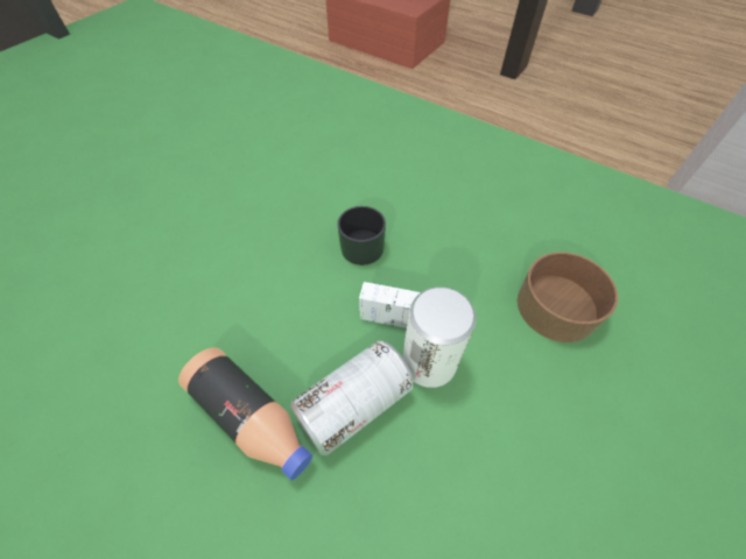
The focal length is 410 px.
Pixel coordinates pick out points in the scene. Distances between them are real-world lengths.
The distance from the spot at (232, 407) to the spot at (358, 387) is 13 cm.
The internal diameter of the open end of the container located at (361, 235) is 6 cm.
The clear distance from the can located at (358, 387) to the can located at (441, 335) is 1 cm.
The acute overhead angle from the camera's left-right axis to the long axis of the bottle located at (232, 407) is 40°.
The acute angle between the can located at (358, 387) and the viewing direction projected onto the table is 52°.
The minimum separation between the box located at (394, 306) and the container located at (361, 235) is 6 cm.
